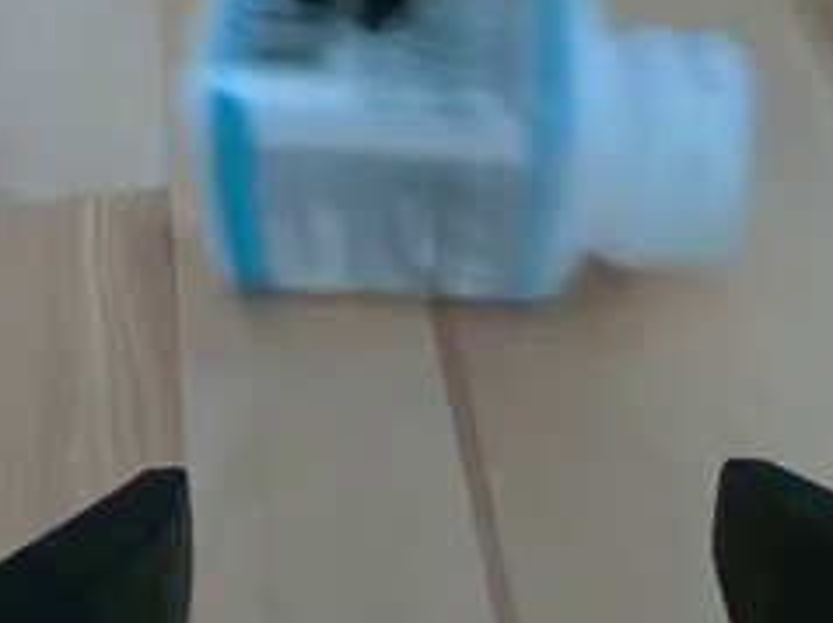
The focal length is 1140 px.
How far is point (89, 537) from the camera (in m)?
0.088
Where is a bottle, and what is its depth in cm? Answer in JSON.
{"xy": [481, 145], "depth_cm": 17.1}
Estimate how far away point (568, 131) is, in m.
0.168
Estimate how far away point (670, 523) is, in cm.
17.5
